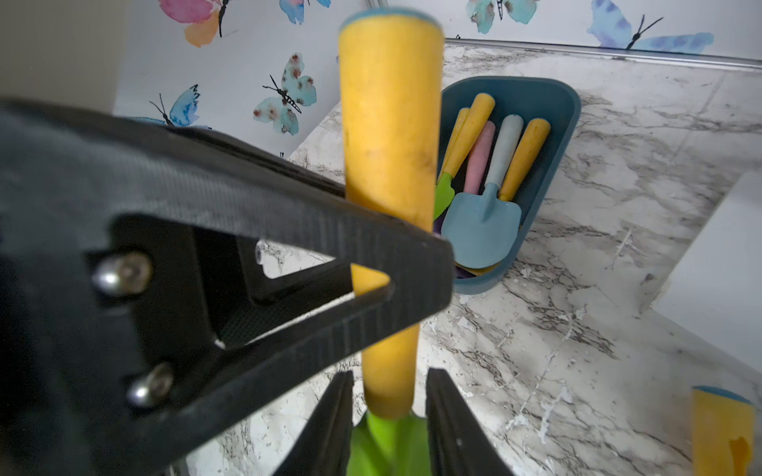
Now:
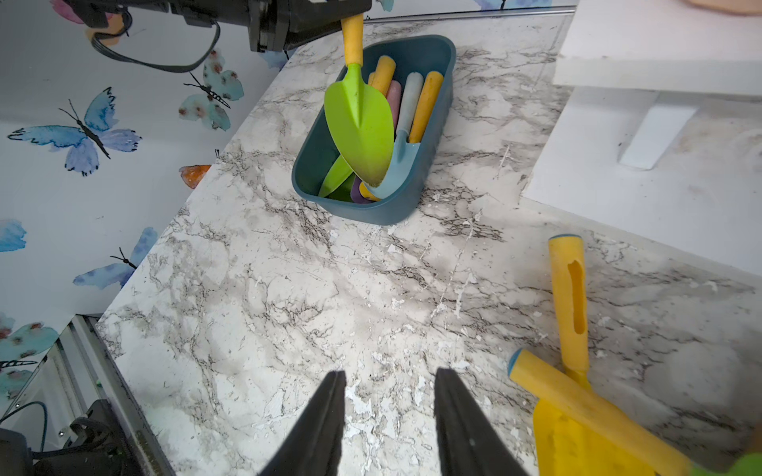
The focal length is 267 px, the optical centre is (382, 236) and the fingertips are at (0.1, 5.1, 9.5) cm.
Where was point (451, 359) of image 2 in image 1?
out of view
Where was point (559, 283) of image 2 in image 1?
[709, 459]
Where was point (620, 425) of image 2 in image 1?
out of view
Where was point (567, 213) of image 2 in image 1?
[718, 350]
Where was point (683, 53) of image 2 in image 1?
out of view
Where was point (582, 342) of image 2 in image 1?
out of view
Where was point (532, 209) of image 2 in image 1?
[661, 326]
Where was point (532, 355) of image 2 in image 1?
out of view
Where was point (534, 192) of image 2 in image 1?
[671, 309]
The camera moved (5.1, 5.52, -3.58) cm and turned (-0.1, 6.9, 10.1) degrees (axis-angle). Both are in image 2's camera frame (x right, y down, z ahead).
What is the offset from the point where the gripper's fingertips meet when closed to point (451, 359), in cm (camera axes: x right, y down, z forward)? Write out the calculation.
Same point in image 1: out of view, so can't triangulate
Depth by eye ≈ 25.0 cm
Right of the camera ≈ 6.5 cm
Down from the camera ≈ 10.8 cm
From the fingertips = (right, down, depth) - fingertips = (6.5, 10.8, 25.0) - (0.1, 5.1, 9.5) = (6.4, 5.7, 15.5) cm
If I closed now, would that point be between the fingertips? no
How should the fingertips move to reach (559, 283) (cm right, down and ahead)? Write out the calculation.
Same point in image 1: (709, 459)
Lens distortion: small
Without the rotation = (709, 459) rotated by (0.1, -6.9, -10.1) degrees = (666, 379)
Disparity in x = 666 - 559 = 107 px
Pixels from centre = 666 - 382 = 284 px
Depth = (focal length · move right - pixels from centre · move ahead) / disparity = (267 · 5.1 - 284 · (-3.58)) / 107 = (1361.7 - (-1016.72)) / 107 = 2378.42 / 107 = 22.2 cm
Right of the camera ≈ 14.7 cm
Down from the camera ≈ 3.7 cm
From the fingertips = (right, down, depth) - fingertips = (14.7, 3.7, 22.2) - (0.1, 5.1, 9.5) = (14.6, -1.4, 12.7) cm
If I closed now, would that point be between the fingertips? no
